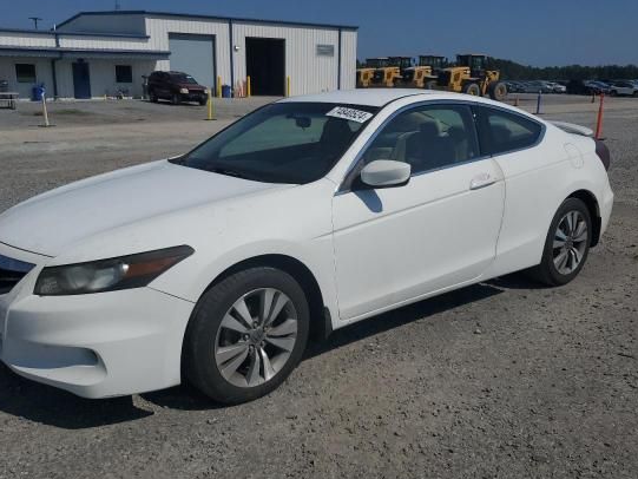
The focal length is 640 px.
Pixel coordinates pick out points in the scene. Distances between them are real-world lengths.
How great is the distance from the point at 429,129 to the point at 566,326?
166 cm

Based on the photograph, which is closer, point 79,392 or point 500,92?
point 79,392

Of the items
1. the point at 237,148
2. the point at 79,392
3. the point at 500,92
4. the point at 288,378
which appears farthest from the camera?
the point at 500,92

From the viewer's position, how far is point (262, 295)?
328cm

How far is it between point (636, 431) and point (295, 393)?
1717 mm

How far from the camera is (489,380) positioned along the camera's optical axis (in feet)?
12.1

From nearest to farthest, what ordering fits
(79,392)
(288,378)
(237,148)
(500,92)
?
1. (79,392)
2. (288,378)
3. (237,148)
4. (500,92)

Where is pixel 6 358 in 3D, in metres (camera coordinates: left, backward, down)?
(1.50, -3.03, 0.57)

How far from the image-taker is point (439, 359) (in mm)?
3934

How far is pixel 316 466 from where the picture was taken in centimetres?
286

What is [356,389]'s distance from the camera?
11.6 ft

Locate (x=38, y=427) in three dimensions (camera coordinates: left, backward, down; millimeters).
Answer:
(1368, -3083, 917)

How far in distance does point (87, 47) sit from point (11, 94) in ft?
30.4

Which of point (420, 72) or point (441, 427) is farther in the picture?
point (420, 72)

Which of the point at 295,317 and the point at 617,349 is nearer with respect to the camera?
the point at 295,317

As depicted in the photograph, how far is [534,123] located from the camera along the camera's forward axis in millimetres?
4996

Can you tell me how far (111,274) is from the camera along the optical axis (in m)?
2.93

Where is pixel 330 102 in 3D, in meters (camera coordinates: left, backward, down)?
(-0.08, -4.43, -0.95)

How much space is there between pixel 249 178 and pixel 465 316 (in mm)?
1901

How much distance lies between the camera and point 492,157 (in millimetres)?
4496

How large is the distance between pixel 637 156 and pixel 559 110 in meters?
22.7

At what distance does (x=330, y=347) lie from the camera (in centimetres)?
409

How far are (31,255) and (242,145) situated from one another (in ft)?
6.19
